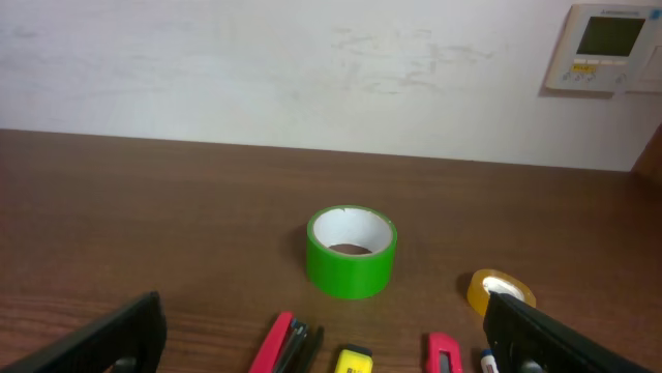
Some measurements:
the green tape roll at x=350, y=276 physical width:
80 millimeters.
